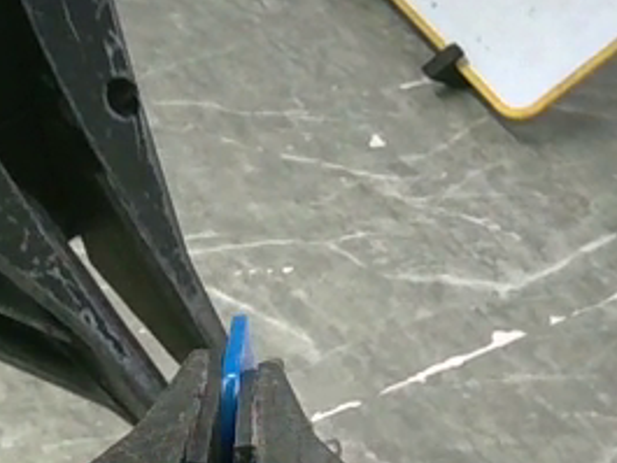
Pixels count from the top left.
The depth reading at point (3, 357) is 229 mm.
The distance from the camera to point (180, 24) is 725 mm.
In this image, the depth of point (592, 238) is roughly 605 mm.
